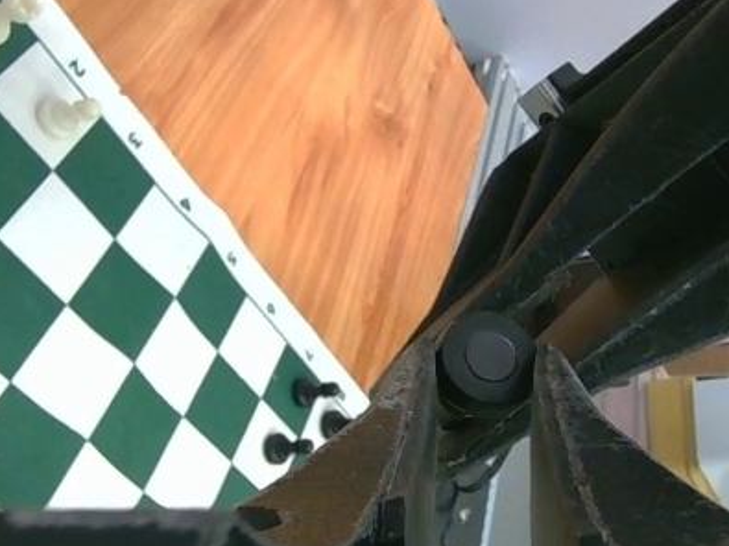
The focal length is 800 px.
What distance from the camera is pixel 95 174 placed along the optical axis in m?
0.349

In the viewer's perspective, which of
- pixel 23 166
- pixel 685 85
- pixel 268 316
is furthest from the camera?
pixel 268 316

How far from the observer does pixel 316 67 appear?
1.644 feet

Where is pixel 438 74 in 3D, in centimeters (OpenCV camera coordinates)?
(6.1, -16.1, 64.7)

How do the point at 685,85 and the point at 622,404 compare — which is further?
the point at 622,404

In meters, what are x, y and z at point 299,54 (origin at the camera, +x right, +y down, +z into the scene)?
(-0.037, -0.131, 0.487)

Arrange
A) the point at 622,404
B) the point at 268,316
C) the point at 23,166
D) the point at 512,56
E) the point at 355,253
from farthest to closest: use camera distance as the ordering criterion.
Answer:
the point at 622,404
the point at 512,56
the point at 355,253
the point at 268,316
the point at 23,166

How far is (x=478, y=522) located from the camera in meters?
0.587

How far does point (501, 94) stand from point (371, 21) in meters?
0.232

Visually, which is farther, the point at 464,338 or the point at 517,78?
the point at 517,78

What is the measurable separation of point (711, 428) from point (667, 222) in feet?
2.404

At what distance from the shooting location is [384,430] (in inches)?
3.93

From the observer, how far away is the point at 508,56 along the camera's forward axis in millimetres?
780

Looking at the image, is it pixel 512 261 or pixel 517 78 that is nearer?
pixel 512 261

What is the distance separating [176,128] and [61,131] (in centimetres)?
6.8

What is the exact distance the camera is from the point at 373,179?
0.539 metres

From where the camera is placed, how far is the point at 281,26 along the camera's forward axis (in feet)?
1.556

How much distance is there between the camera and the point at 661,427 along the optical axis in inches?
33.21

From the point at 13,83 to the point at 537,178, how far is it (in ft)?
0.744

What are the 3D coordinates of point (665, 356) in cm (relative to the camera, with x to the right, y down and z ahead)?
(6.0, 1.7, 15.3)

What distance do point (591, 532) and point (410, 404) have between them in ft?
0.150

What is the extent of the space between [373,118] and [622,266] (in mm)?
403

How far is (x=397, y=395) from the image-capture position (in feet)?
0.372
